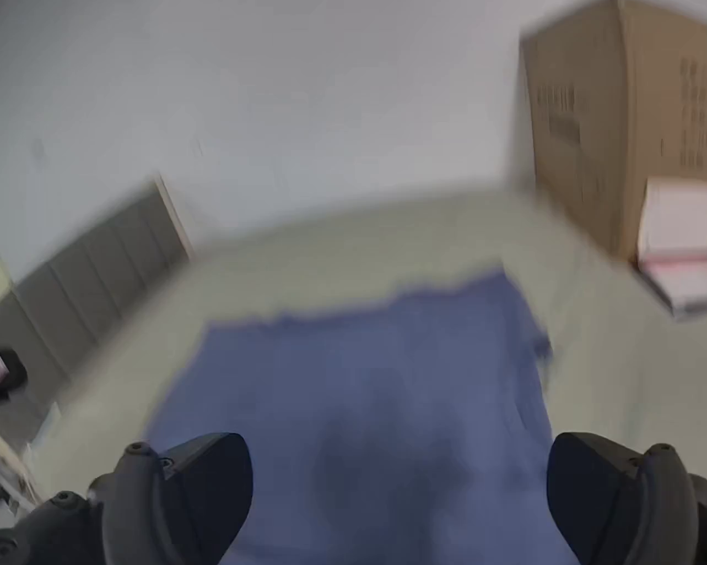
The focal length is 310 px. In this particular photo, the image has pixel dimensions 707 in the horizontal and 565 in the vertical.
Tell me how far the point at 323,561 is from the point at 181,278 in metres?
1.088

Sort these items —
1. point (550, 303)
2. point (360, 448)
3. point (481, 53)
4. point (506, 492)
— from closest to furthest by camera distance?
1. point (506, 492)
2. point (360, 448)
3. point (550, 303)
4. point (481, 53)

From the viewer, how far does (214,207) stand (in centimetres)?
128.3

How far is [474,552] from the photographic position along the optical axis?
196 millimetres

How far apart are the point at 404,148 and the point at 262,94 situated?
0.556 meters

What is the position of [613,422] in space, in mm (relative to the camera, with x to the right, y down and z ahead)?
(287, 157, 242)

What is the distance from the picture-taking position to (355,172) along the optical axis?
1.090 metres

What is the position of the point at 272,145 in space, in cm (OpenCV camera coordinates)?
(-31.4, -51.3, 109.0)

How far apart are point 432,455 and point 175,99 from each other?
146.2cm

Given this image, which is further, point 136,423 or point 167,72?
point 167,72

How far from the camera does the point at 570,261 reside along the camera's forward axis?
0.508m

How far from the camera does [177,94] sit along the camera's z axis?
1.025 m

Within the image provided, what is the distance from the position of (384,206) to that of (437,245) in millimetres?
390

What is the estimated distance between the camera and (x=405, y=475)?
29.0cm

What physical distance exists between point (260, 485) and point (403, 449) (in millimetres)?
183

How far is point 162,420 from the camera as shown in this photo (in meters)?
0.462

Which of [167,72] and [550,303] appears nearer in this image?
[550,303]

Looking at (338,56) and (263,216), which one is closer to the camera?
(338,56)

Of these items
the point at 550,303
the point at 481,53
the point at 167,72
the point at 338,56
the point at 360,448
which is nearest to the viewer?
the point at 360,448

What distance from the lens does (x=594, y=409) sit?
266 mm

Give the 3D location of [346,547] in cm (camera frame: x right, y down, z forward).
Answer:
(-1.6, 26.1, 23.7)

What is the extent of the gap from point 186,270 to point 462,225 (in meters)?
1.020

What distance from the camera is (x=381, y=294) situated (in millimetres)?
593
